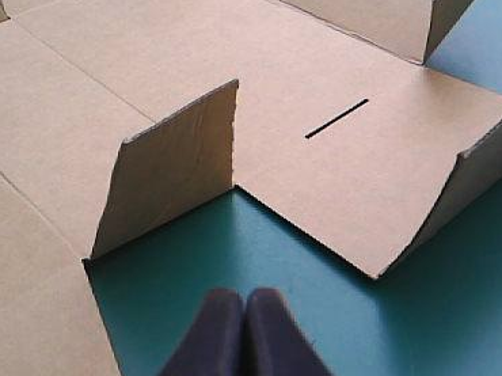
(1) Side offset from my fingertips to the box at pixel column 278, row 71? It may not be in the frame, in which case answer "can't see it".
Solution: 3.0 centimeters to the right.
